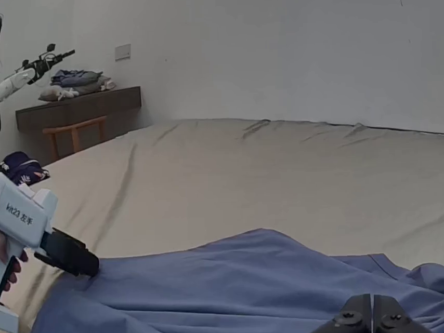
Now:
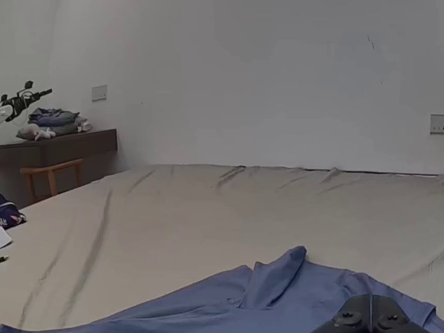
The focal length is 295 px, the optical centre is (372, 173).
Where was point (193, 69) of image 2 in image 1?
[218, 25]
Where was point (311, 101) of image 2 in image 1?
[337, 56]
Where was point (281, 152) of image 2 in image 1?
[305, 107]
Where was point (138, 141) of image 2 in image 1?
[162, 97]
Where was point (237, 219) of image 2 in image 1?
[262, 168]
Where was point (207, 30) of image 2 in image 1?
out of view
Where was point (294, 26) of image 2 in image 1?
out of view
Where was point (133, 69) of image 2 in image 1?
[157, 28]
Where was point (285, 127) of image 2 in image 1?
[311, 82]
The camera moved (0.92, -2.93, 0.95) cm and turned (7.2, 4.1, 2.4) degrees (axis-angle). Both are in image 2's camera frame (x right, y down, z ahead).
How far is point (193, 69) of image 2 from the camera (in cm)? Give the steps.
In image 1: (218, 25)
Lens distortion: too large to triangulate
Estimated depth: about 135.6 cm
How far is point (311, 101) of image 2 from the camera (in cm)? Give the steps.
In image 1: (337, 56)
Lens distortion: too large to triangulate
Estimated depth: about 140.7 cm
